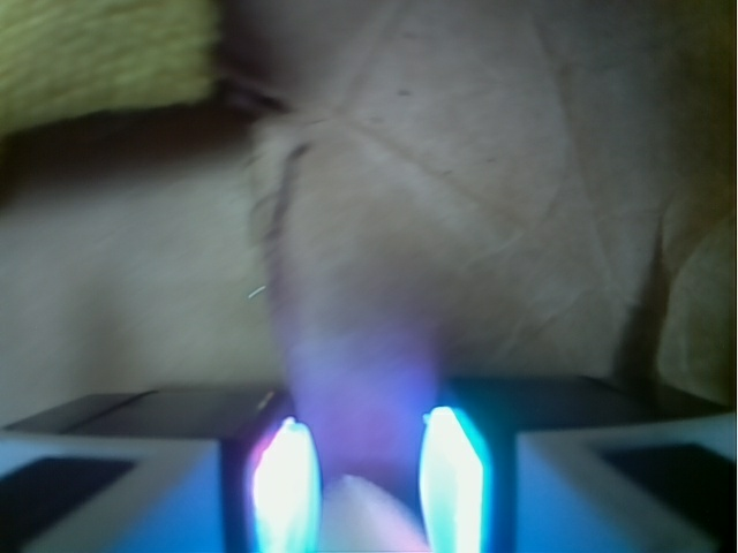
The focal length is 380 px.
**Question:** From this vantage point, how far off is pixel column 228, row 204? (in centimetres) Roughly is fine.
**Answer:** It's about 6cm away.

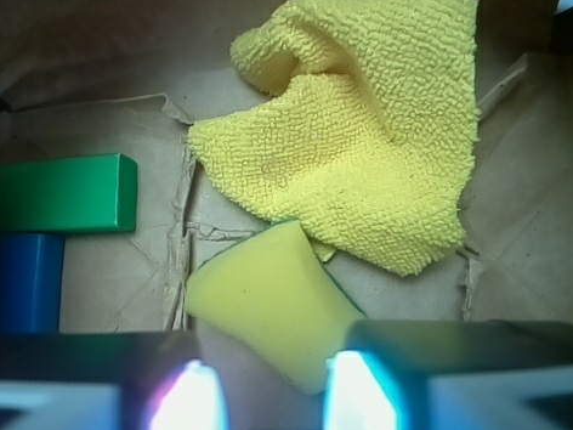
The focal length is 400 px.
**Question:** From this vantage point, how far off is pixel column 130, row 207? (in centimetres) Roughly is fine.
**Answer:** It's about 16cm away.

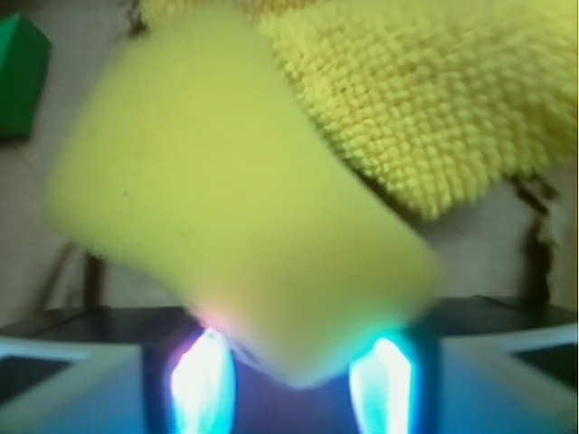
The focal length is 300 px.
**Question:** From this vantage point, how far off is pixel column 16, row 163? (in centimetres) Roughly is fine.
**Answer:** It's about 8cm away.

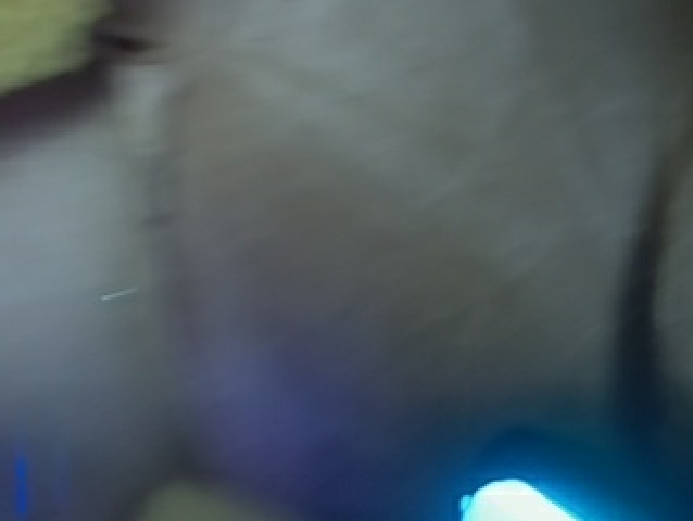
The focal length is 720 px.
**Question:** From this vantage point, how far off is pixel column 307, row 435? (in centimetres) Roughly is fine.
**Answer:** It's about 9cm away.

